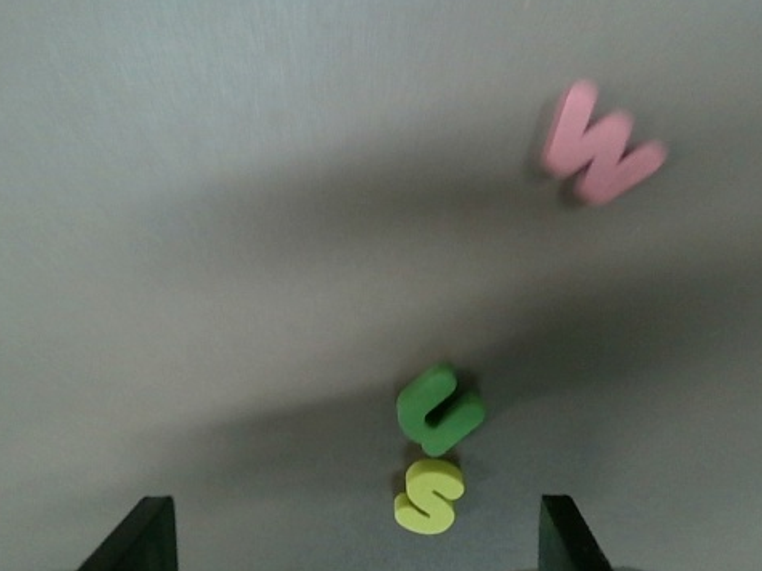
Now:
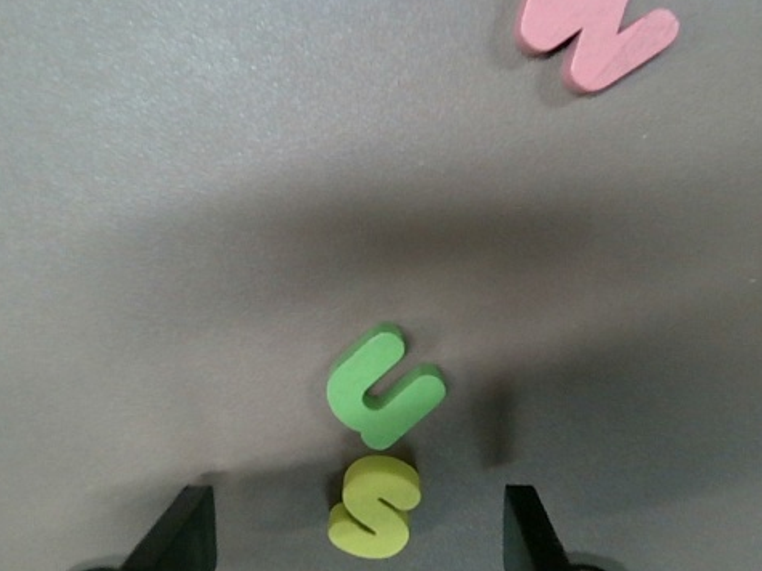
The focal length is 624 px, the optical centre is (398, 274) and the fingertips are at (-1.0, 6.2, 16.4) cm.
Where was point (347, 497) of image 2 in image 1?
[409, 488]
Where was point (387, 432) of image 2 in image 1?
[440, 444]
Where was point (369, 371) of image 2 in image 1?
[430, 401]
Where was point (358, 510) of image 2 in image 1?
[417, 499]
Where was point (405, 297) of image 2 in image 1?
[457, 346]
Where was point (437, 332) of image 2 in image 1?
[481, 370]
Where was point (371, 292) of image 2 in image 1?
[432, 342]
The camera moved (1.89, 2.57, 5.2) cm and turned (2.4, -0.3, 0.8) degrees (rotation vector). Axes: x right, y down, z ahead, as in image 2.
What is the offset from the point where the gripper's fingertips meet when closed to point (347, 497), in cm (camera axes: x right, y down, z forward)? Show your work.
In image 1: (409, 488)
Lens distortion: small
With the camera's turn undone = (409, 488) rotated by (-2.4, 0.3, -0.8) degrees = (416, 517)
Parallax in x = 416 - 347 = 69 px
Pixels from centre = 416 - 398 = 18 px
Depth = (focal length * move right - pixels from centre * move ahead) / parallax = (624 * 1.89 - 18 * 5.2) / 69 = (1179.36 - 93.6) / 69 = 1085.76 / 69 = 15.7 cm
Right of the camera = (x - centre x) * depth / focal length = (347 - 398) * 15.7 / 624 = -1.3 cm
Down from the camera = (y - centre y) * depth / focal length = (497 - 274) * 15.7 / 624 = 5.6 cm
From the fingertips = (right, down, depth) - fingertips = (-1.3, 5.6, 15.7) - (-1.0, 6.2, 16.4) = (-0.3, -0.6, -0.7) cm
Between the fingers? yes
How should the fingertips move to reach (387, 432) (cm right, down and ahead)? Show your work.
In image 1: (440, 444)
Lens distortion: small
With the camera's turn undone = (440, 444) rotated by (-2.4, 0.3, -0.8) degrees = (446, 472)
Parallax in x = 446 - 387 = 59 px
Pixels from centre = 446 - 398 = 48 px
Depth = (focal length * move right - pixels from centre * move ahead) / parallax = (624 * 1.89 - 48 * 5.2) / 59 = (1179.36 - 249.6) / 59 = 929.76 / 59 = 15.8 cm
Right of the camera = (x - centre x) * depth / focal length = (387 - 398) * 15.8 / 624 = -0.3 cm
Down from the camera = (y - centre y) * depth / focal length = (432 - 274) * 15.8 / 624 = 4.0 cm
From the fingertips = (right, down, depth) - fingertips = (-0.3, 4.0, 15.8) - (-1.0, 6.2, 16.4) = (0.7, -2.2, -0.6) cm
Between the fingers? no
